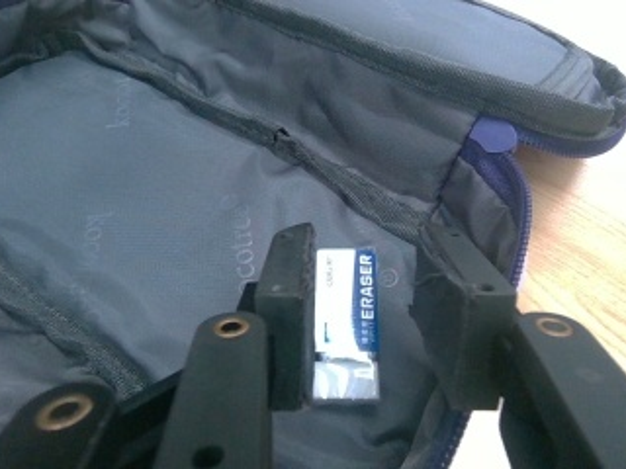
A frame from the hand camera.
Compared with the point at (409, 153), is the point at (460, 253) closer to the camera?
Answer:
yes
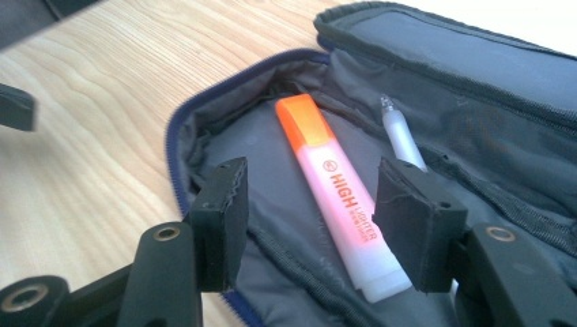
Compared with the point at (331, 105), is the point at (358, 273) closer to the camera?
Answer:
yes
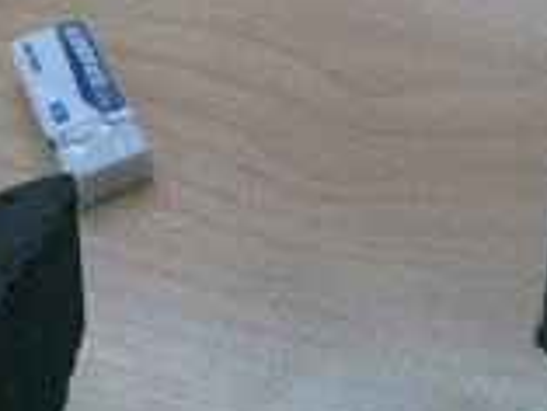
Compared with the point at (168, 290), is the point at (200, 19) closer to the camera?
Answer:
no
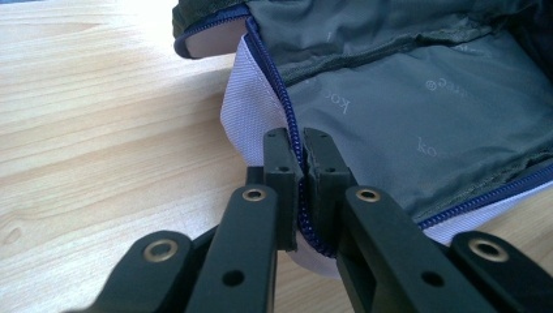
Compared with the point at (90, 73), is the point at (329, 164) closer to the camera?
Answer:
yes
